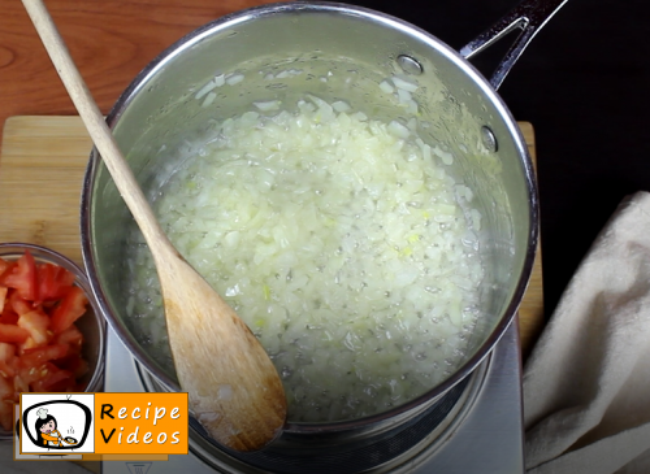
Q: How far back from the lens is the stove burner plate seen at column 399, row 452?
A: 497 mm
